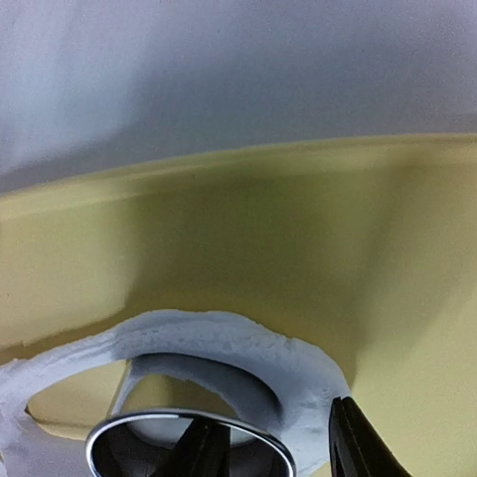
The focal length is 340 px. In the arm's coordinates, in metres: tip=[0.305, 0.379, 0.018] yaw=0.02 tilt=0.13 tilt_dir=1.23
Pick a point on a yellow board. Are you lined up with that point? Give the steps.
Yellow board: at (439, 260)
Going straight down, the gripper lands at: (290, 410)
Error right in the image ≈ 0.048 m
Error up in the image ≈ 0.040 m
Image right, in the arm's axes = (cos(yaw), sin(yaw)) = (cos(0.02), sin(0.02)) = (1.000, 0.020)
Image up, in the arm's axes = (-sin(yaw), cos(yaw)) = (-0.020, 1.000)
Move = error right * image right + error up * image up = 0.048 * (1.000, 0.020) + 0.040 * (-0.020, 1.000) = (0.047, 0.041) m
Target = tip + move = (0.305, 0.379) + (0.047, 0.041) = (0.352, 0.420) m
Length of the move = sqrt(0.047^2 + 0.041^2) = 0.062 m
Lined up (within 0.02 m)? 0.062 >= 0.02, so no
